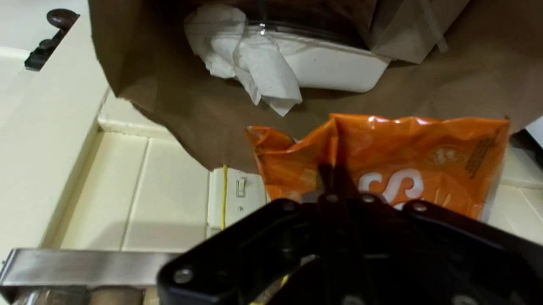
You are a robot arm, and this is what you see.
**What's the depth of the white container @ column 335, row 70 in this frame?**
34.2 cm

**Between the surface at column 236, row 105 and the surface at column 10, row 41, how much farther out is the latter?**
26.5 cm

**Work out how far the surface at column 524, row 215 is from the camera's viewpoint.**
52.2 cm

**Compute the norm of the vector from the surface at column 62, row 248 to the surface at column 201, row 180.**
15.6 cm

**Estimate depth: the crumpled white napkin @ column 271, row 76.**
26.9 cm

